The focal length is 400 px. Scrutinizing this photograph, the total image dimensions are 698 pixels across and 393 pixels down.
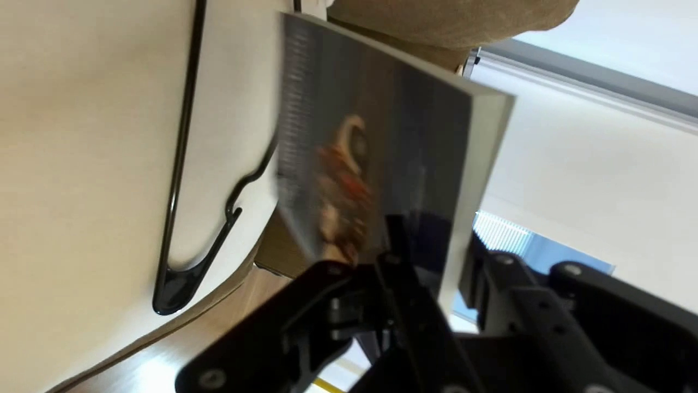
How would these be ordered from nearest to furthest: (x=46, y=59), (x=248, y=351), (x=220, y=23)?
(x=248, y=351) < (x=46, y=59) < (x=220, y=23)

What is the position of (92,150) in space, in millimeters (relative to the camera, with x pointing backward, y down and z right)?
(-226, -27, -146)

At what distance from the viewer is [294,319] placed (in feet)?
0.317

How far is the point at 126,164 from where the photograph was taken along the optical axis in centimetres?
25.0

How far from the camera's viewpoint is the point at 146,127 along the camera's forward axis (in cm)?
25.3

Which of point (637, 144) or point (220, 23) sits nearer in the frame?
point (220, 23)

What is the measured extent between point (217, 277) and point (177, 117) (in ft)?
0.649

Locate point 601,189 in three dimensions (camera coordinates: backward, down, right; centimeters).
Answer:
(-141.9, -3.3, 88.7)

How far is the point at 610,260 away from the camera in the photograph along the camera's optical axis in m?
1.468

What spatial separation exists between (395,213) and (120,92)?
17.9 centimetres

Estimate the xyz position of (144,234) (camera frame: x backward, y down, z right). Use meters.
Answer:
(-0.286, 0.026, -0.148)

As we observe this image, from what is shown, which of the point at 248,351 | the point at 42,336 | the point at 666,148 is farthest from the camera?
the point at 666,148

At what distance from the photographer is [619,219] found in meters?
1.426

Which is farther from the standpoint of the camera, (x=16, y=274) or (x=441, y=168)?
(x=16, y=274)

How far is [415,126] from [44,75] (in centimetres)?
17.9

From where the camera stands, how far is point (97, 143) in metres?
0.228

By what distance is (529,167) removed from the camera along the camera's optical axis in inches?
57.89

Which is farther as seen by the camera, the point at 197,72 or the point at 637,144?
the point at 637,144

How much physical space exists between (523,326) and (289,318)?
0.054 metres

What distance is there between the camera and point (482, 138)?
0.399 ft

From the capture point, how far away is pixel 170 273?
1.080 feet

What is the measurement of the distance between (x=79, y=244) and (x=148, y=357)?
0.518 feet

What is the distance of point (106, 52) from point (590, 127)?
1526 millimetres
